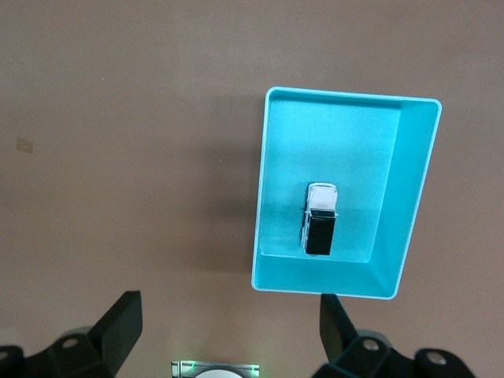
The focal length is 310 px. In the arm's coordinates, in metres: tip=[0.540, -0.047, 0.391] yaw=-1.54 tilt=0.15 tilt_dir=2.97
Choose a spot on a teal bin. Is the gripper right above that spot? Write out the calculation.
Teal bin: pixel (365, 143)
Going straight down, the gripper lands at: (252, 166)
Gap right in the image: about 0.195 m
Gap up in the image: about 0.039 m
Image right, in the arm's axes = (cos(yaw), sin(yaw)) = (cos(-1.54), sin(-1.54)) = (0.031, -1.000)
Image up, in the arm's axes = (-sin(yaw), cos(yaw)) = (1.000, 0.031)
Move = gap right * image right + gap up * image up = 0.195 * (0.031, -1.000) + 0.039 * (1.000, 0.031) = (0.045, -0.194) m
Target = tip + move = (0.540, -0.047) + (0.045, -0.194) = (0.585, -0.241) m
Length of the move = sqrt(0.045^2 + (-0.194)^2) = 0.199 m
Lined up (within 0.02 m)? 0.199 >= 0.02, so no
